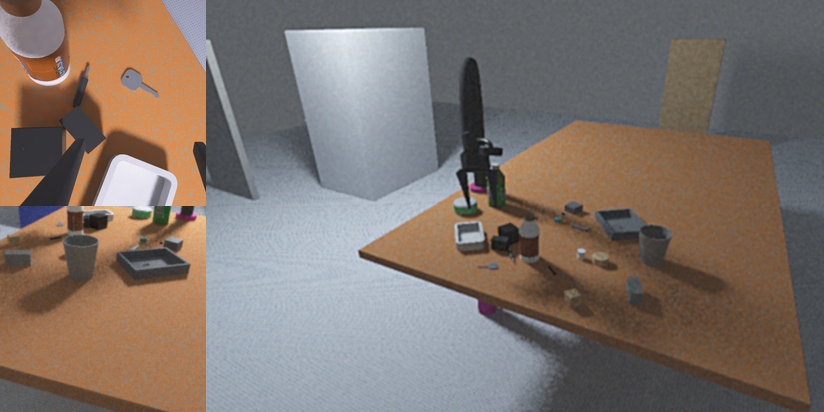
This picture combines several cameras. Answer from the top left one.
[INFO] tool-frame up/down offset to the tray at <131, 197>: down 5.1 in
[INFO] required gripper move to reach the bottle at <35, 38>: left 3.4 in, then up 2.4 in, then forward 2.5 in
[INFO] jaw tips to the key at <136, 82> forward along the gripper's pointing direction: 6.3 in
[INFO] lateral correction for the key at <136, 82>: left 0.1 in
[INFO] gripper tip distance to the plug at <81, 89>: 6.0 in
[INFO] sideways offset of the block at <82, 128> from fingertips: left 2.4 in
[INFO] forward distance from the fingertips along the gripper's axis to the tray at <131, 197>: 2.6 in
